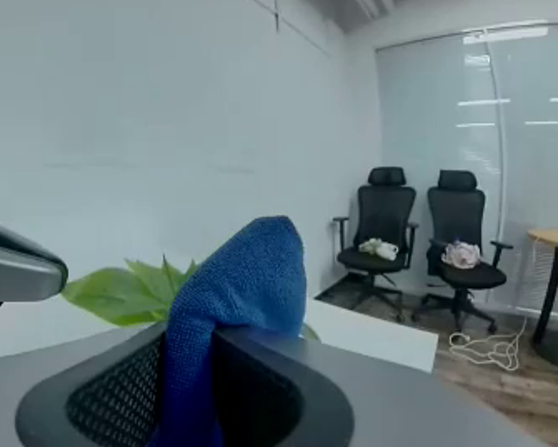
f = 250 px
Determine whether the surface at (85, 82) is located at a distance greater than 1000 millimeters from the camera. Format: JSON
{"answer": false}
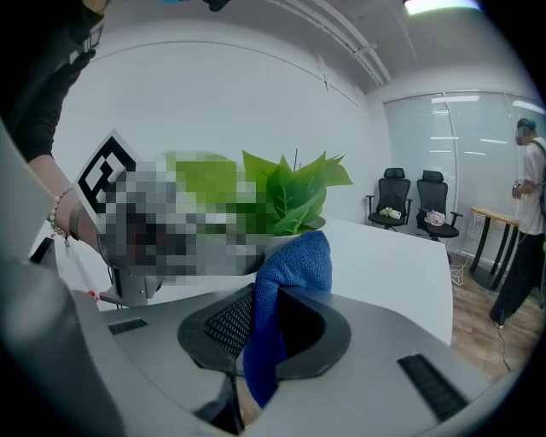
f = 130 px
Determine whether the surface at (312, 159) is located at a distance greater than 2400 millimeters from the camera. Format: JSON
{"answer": false}
